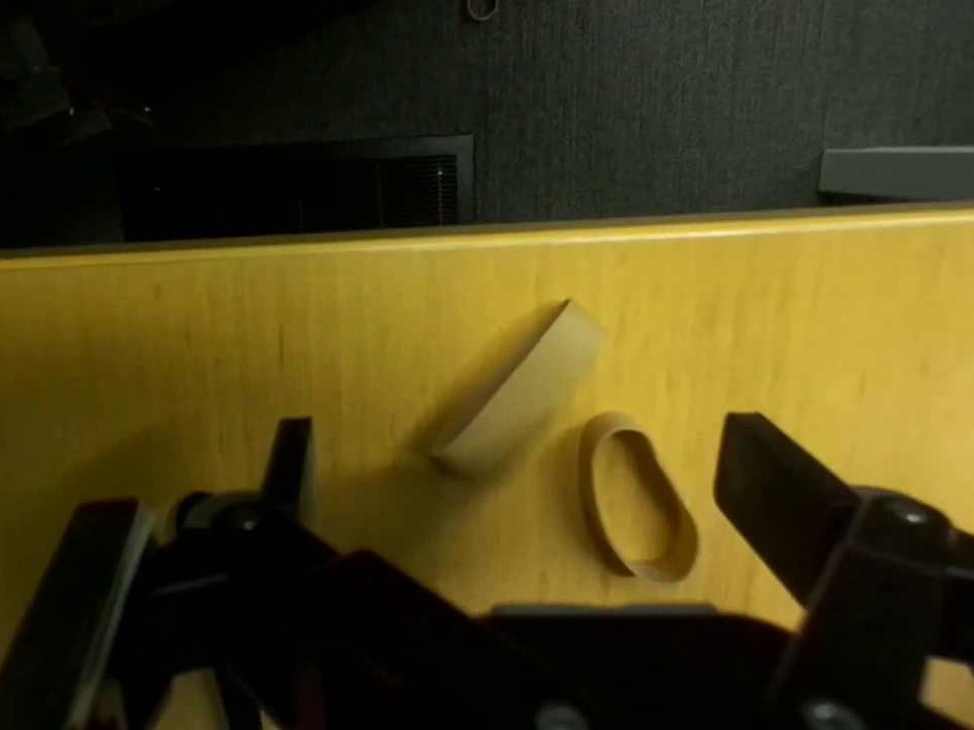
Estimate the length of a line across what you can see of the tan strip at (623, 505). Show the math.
Physical span ≈ 2.7 cm
Edge pixels: (588, 525), (670, 480)
Span in pixels = √((670 - 588)² + (525 - 480)²) = 94 px
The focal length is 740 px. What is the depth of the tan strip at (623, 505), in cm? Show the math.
Distance = focal length · physical span / span in pixels = 740 · 2.7 / 94 = 21.3 cm
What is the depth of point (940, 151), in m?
0.730
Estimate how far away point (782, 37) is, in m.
0.889
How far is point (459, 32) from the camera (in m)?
0.882
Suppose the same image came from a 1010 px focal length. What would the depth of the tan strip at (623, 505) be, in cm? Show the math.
Distance = focal length · physical span / span in pixels = 1010 · 2.7 / 94 = 29.0 cm
